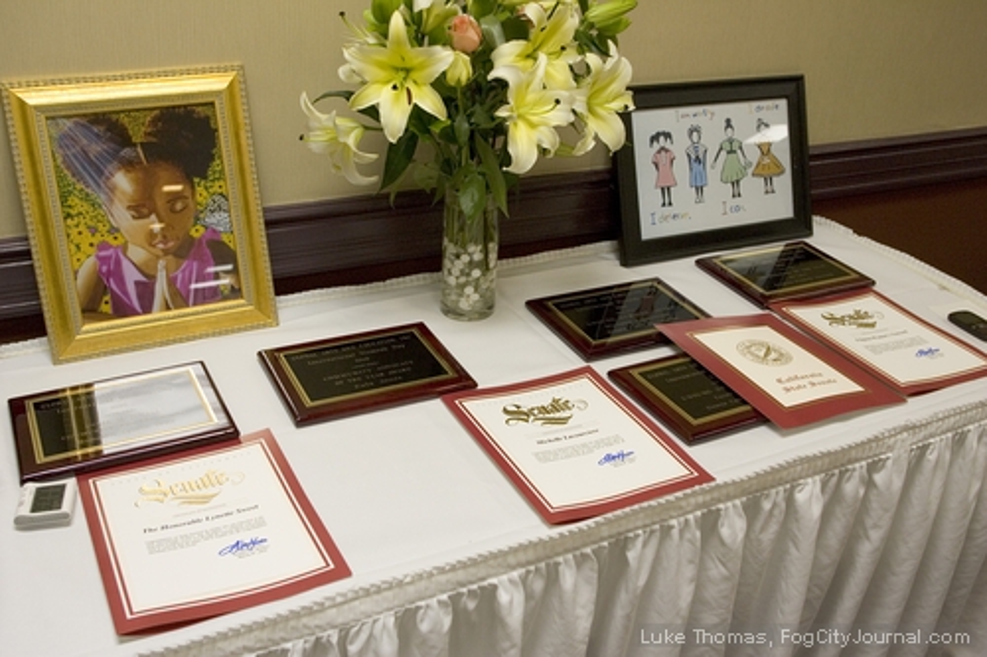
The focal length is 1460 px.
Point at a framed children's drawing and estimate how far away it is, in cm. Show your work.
Location: (713, 168)
Edge pixels: (622, 219), (804, 115)
Apparent size = sqrt((804 - 622)**2 + (219 - 115)**2) = 210 px
Physical size ~ 37.3 cm
Depth = focal length * physical size / apparent size = 1460 * 37.3 / 210 = 259.3 cm
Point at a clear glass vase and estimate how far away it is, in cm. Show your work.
Location: (468, 261)
Edge pixels: (455, 192), (468, 320)
Apparent size = sqrt((468 - 455)**2 + (320 - 192)**2) = 129 px
Physical size ~ 20.0 cm
Depth = focal length * physical size / apparent size = 1460 * 20.0 / 129 = 226.4 cm
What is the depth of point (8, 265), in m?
2.126
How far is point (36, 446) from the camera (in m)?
1.929
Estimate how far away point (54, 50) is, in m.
2.063
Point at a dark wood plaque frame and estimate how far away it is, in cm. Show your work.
Location: (89, 425)
Edge pixels: (14, 438), (226, 407)
Apparent size = sqrt((226 - 14)**2 + (438 - 407)**2) = 214 px
Physical size ~ 28.6 cm
Depth = focal length * physical size / apparent size = 1460 * 28.6 / 214 = 195.1 cm
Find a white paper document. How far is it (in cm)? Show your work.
Location: (204, 535)
Edge pixels: (93, 541), (322, 527)
Apparent size = sqrt((322 - 93)**2 + (541 - 527)**2) = 229 px
Physical size ~ 28.4 cm
Depth = focal length * physical size / apparent size = 1460 * 28.4 / 229 = 181.1 cm
